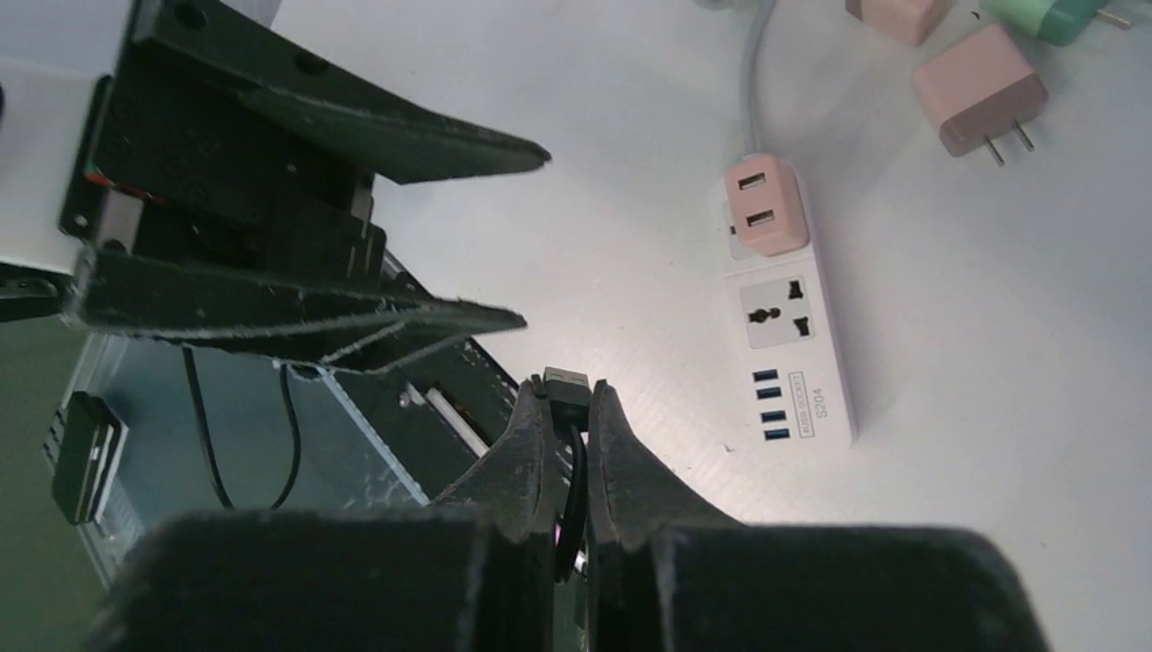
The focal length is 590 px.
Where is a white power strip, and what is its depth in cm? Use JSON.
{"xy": [798, 413], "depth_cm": 30.2}
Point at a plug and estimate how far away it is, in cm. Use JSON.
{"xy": [981, 94], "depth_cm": 26.9}
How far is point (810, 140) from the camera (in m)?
0.329
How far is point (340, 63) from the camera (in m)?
0.522
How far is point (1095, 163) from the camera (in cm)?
26.9
